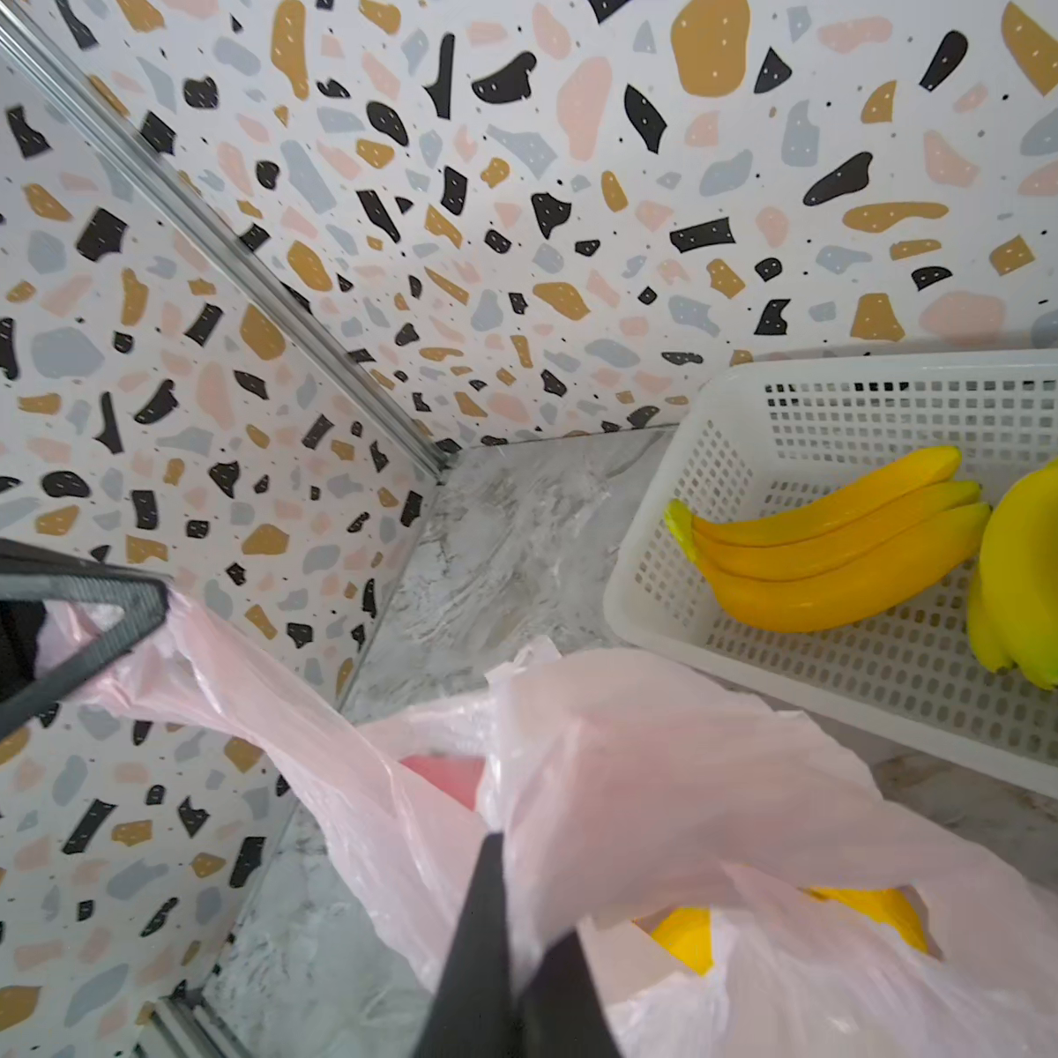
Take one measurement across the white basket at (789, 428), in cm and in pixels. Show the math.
Physical span ≈ 26.0 cm
Opposite edges: (920, 748), (1054, 353)
Span in pixels = √((1054 - 920)² + (748 - 353)²) = 417 px
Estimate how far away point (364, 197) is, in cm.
60.6
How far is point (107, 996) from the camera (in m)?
0.64
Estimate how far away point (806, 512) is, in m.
0.49
